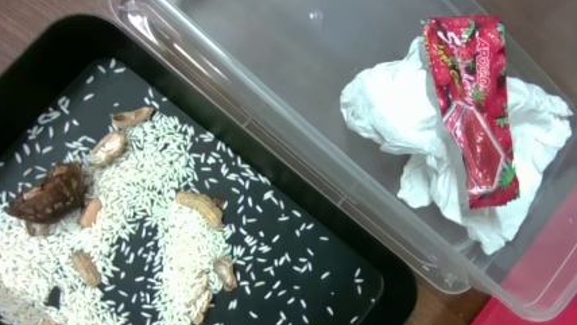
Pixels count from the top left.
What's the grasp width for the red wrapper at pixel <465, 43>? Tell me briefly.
roughly 1.7 inches

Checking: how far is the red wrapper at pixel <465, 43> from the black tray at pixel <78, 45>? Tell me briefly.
About 9.7 inches apart.

